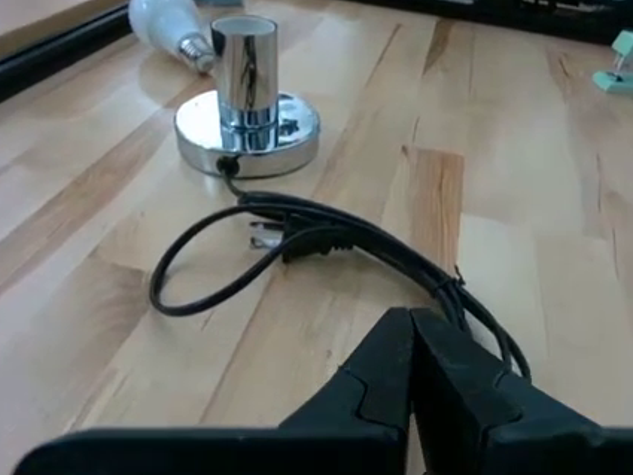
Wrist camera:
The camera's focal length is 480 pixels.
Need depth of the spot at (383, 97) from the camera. 0.416 meters
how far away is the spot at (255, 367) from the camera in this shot 0.209 meters
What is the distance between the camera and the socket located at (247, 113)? 0.308 meters
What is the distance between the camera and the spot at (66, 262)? 0.252 meters
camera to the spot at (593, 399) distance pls 0.198 meters
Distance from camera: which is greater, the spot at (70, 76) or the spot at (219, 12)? the spot at (219, 12)
